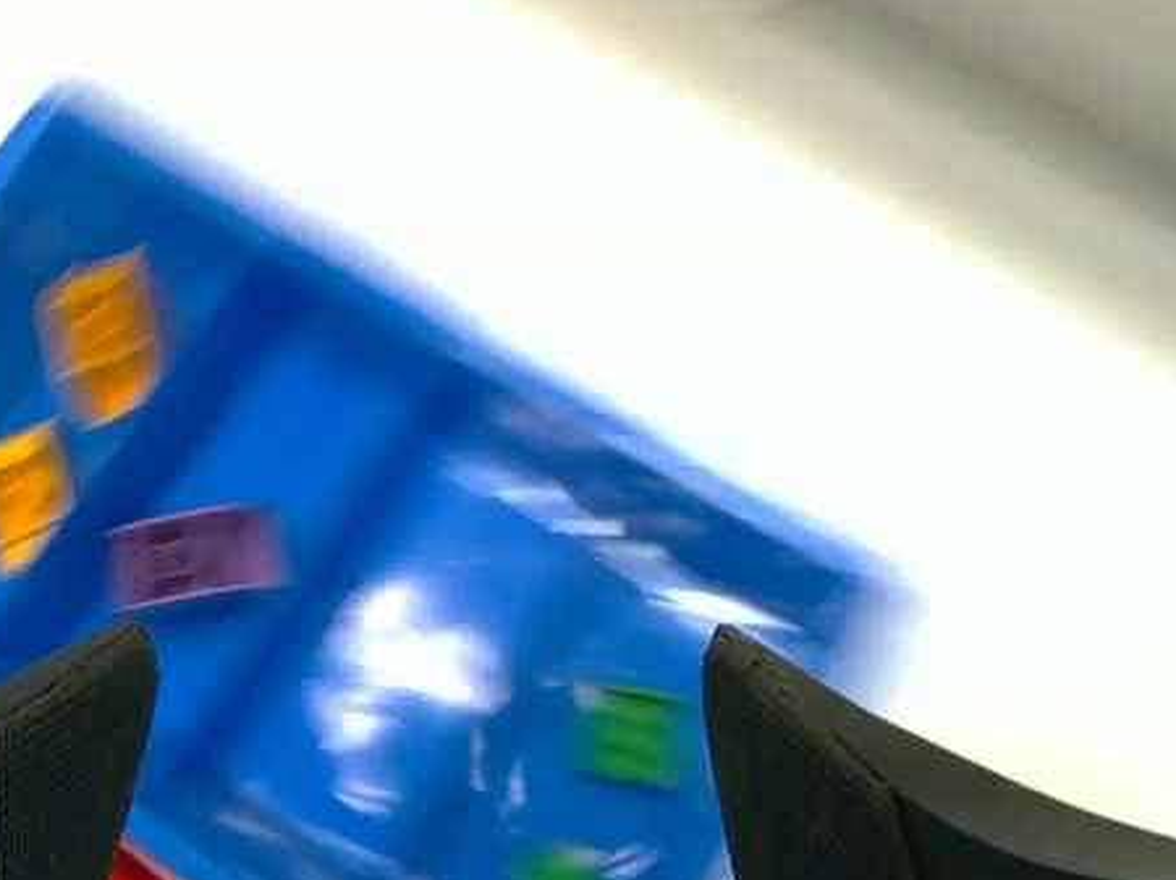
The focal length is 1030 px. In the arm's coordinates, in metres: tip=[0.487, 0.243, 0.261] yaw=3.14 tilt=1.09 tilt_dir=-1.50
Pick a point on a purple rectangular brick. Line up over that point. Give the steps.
Purple rectangular brick: at (192, 556)
Spot straight below the gripper: (546, 703)
Gap right in the picture ≈ -0.124 m
Gap up in the picture ≈ 0.050 m
Picture right, in the arm's axes = (cos(yaw), sin(yaw)) = (cos(3.14), sin(3.14)) = (-1.000, 0.002)
Picture up, in the arm's axes = (-sin(yaw), cos(yaw)) = (-0.002, -1.000)
Move = gap right * picture right + gap up * picture up = -0.124 * (-1.000, 0.002) + 0.050 * (-0.002, -1.000) = (0.124, -0.050) m
Target = tip + move = (0.487, 0.243) + (0.124, -0.050) = (0.611, 0.193) m
Distance to move = sqrt(0.124^2 + (-0.050)^2) = 0.134 m
Lined up to begin with (within 0.02 m)? 0.134 >= 0.02, so no
